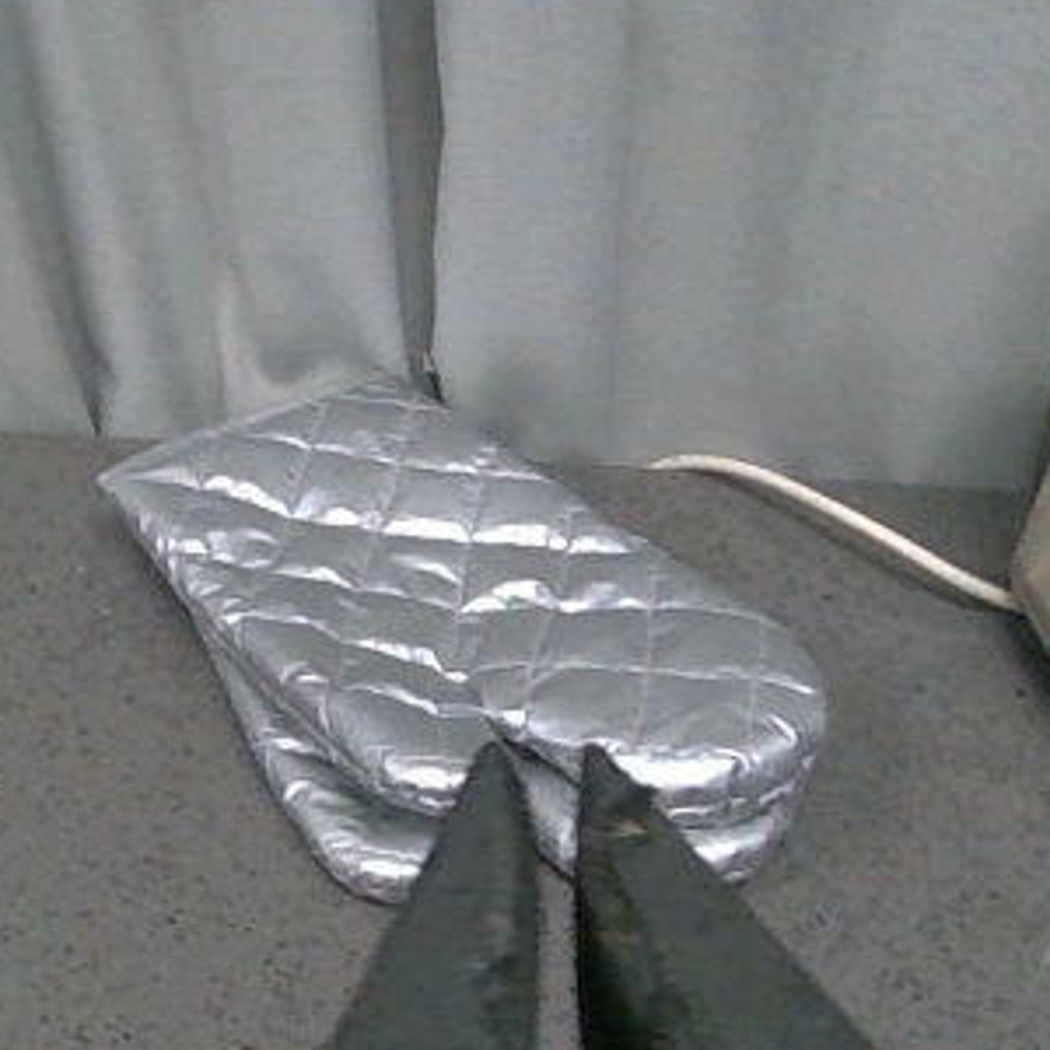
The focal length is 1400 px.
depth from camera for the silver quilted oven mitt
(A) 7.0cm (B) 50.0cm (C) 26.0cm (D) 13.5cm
(B)
